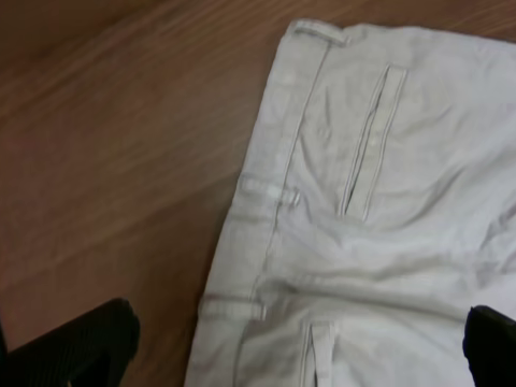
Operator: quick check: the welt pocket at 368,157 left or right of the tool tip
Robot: Right!
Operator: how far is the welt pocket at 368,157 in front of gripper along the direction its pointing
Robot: Roughly 22.9 centimeters.
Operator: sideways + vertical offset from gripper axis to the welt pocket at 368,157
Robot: Right 6.1 centimeters, then down 3.7 centimeters.
